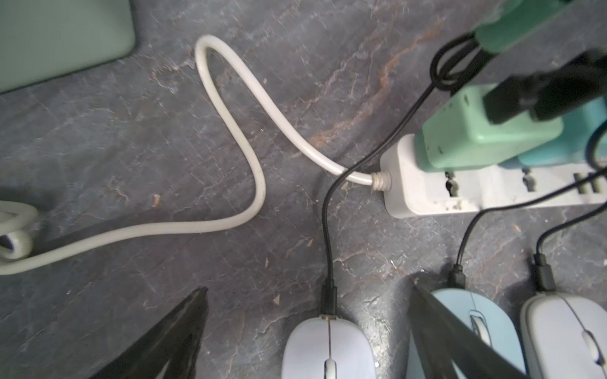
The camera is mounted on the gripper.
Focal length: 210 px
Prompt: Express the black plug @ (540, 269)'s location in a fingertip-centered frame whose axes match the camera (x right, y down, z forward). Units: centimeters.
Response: 16.1, 0.5, 5.0

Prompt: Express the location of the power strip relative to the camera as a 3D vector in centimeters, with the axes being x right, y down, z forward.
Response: 7.0, 0.6, 12.9

